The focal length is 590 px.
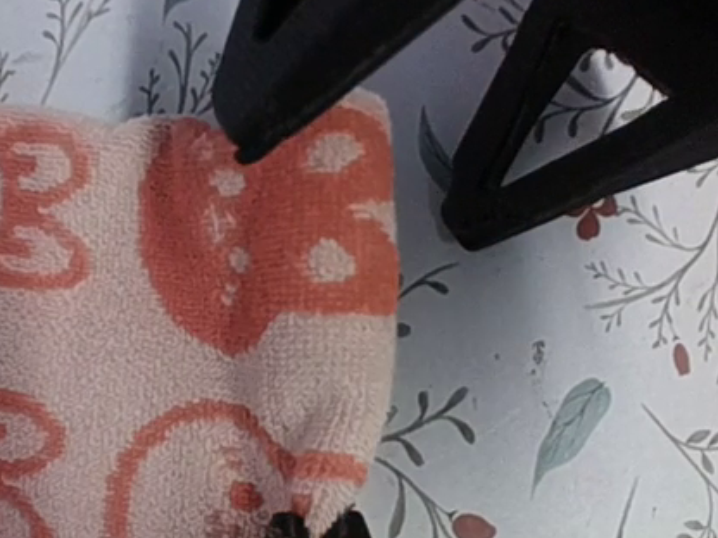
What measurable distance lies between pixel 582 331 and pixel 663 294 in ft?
0.092

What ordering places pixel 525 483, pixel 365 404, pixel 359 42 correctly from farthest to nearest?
pixel 525 483, pixel 365 404, pixel 359 42

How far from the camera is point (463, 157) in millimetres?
136

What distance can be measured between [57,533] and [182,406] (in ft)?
0.125

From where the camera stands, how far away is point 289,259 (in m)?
0.103

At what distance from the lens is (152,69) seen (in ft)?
0.458

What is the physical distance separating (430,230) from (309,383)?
5.5cm

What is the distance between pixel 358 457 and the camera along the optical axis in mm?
92

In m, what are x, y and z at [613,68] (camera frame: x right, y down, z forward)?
(0.077, -0.059, 0.158)

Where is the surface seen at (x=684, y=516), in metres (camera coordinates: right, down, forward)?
(0.085, 0.065, 0.129)

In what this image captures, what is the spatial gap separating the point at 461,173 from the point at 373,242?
44 mm

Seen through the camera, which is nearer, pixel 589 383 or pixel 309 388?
pixel 309 388

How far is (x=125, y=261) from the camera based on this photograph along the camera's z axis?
11.4 cm

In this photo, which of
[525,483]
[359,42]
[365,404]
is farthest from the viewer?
[525,483]

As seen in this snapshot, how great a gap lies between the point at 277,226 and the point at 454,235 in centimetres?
4.8

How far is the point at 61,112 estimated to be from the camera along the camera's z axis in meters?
0.123

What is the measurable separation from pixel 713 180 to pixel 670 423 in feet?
0.240

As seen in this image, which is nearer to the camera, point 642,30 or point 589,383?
point 642,30

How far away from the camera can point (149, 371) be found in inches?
4.32

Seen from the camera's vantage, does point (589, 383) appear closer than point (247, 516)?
No

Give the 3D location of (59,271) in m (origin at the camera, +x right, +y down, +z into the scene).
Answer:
(-0.062, 0.001, 0.112)

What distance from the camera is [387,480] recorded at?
12.4 cm

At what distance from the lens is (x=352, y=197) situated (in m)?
0.103
